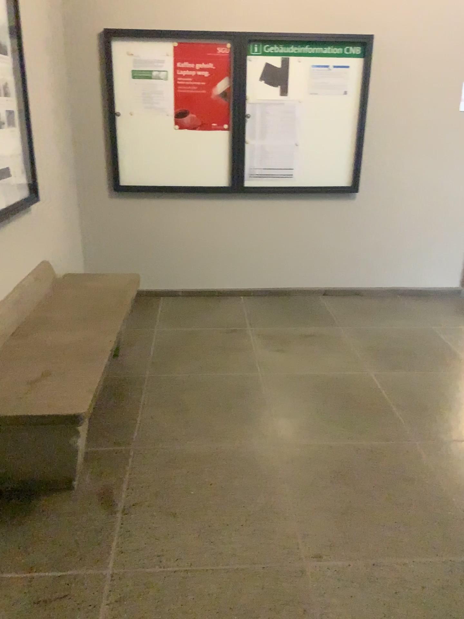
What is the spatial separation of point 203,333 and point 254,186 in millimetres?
1284

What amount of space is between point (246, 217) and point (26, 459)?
2653mm

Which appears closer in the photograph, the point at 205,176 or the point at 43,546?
the point at 43,546

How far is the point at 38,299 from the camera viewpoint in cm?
284

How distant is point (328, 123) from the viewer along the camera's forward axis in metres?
3.95

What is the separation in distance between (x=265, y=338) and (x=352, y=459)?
135 centimetres

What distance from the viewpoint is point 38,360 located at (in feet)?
7.34

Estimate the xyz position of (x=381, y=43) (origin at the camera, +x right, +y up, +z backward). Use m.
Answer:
(1.11, 1.91, -3.78)

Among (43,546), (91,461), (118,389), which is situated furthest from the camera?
(118,389)

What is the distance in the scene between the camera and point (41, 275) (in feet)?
9.47

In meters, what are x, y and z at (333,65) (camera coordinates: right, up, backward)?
(0.76, 1.76, -3.81)

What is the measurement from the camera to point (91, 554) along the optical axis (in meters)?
1.81

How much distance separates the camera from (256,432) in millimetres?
2535

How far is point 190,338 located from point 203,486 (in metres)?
1.50

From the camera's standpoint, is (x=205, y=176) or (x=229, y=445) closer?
(x=229, y=445)

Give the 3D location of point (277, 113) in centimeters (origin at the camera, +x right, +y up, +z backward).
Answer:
(36, 144, -391)

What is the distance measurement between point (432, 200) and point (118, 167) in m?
2.54

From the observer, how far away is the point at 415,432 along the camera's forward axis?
8.32ft

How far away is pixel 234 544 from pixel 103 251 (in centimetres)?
288

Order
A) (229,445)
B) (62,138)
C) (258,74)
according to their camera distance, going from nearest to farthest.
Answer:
(229,445) → (62,138) → (258,74)

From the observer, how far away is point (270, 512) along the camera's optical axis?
202cm

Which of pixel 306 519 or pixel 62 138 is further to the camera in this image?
pixel 62 138

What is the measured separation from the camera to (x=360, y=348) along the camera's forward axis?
3439 mm
